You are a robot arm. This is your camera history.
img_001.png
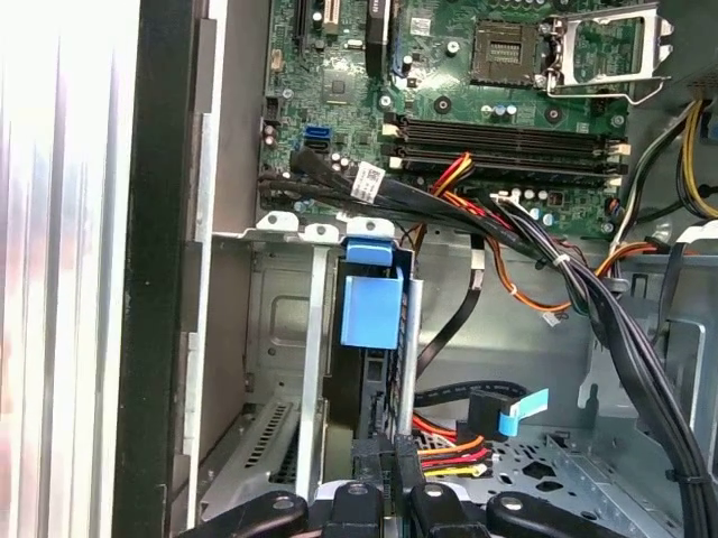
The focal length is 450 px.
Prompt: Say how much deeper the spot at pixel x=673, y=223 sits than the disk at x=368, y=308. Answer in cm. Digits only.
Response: 14.3

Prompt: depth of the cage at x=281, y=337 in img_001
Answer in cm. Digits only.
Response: 32.1

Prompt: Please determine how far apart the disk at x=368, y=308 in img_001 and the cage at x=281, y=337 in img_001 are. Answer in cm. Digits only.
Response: 17.0

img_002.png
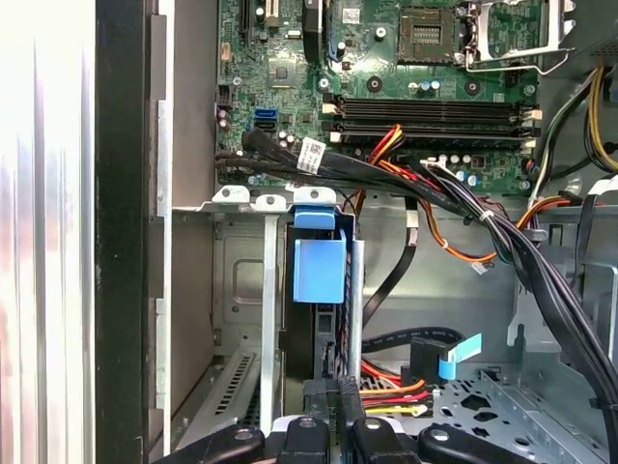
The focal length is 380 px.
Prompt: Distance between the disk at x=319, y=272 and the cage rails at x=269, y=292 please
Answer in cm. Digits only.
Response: 2.3

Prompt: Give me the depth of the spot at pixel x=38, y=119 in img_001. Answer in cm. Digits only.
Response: 31.9

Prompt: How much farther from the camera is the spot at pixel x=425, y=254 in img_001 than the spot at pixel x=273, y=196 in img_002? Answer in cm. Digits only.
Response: 16.1

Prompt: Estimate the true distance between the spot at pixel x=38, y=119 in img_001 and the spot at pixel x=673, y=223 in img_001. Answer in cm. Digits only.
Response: 45.8

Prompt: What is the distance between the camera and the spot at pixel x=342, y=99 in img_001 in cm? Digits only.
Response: 29.9

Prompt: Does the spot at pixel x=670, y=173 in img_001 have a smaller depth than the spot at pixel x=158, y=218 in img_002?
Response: No

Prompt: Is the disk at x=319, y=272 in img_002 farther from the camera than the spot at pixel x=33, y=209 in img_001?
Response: No

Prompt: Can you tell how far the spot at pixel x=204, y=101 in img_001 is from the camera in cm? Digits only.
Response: 15.1

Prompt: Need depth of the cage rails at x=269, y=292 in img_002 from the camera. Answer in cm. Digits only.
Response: 16.2

